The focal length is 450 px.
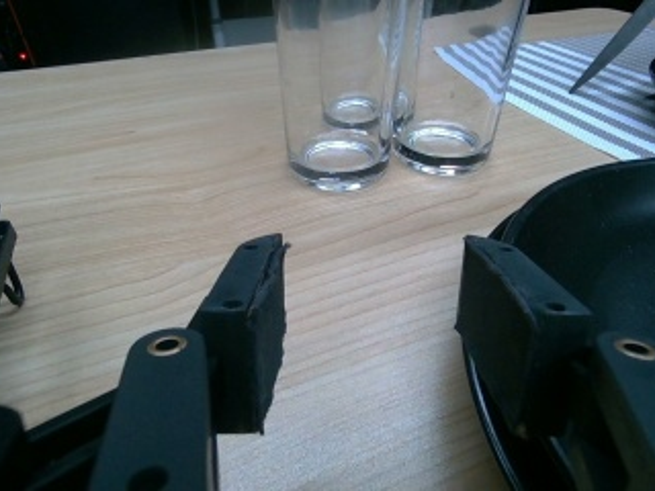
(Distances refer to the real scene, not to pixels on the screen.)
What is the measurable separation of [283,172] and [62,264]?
0.119m

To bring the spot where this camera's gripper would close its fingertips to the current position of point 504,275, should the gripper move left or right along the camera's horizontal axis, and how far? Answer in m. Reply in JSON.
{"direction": "right", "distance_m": 0.022}

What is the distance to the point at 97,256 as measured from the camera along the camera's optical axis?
197 millimetres

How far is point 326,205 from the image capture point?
0.746 ft

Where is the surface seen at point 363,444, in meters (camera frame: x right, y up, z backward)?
(0.011, -0.059, -0.130)

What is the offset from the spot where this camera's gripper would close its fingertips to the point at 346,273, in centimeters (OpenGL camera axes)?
(-0.2, -0.4, -7.5)

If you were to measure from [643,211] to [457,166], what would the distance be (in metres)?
0.092

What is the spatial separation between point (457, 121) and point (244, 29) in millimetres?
1686

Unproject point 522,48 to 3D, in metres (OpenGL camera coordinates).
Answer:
(0.198, 0.201, -0.447)

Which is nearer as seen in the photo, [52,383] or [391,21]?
[52,383]

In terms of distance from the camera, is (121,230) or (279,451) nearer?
(279,451)

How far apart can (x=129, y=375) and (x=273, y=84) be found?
13.41 inches

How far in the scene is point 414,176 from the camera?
0.250 meters

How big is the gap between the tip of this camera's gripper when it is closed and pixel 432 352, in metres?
0.058

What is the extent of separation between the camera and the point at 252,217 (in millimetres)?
219

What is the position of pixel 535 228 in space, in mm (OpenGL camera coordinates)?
(74, 6, -156)

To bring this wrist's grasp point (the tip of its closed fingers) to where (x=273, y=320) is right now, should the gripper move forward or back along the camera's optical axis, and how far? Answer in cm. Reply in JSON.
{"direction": "back", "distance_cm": 2.8}

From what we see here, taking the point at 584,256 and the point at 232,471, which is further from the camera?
the point at 584,256

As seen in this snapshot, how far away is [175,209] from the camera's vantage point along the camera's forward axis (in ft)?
0.741

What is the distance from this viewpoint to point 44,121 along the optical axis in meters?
0.312

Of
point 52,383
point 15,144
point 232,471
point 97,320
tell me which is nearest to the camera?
point 232,471

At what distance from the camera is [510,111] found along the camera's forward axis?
32.1 cm

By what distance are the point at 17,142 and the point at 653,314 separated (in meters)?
0.356

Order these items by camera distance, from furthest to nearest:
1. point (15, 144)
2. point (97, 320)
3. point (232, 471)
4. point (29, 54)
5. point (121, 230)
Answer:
point (29, 54) > point (15, 144) > point (121, 230) > point (97, 320) > point (232, 471)

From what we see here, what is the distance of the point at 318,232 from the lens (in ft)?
0.689

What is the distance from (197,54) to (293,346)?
376 mm

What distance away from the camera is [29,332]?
16.3cm
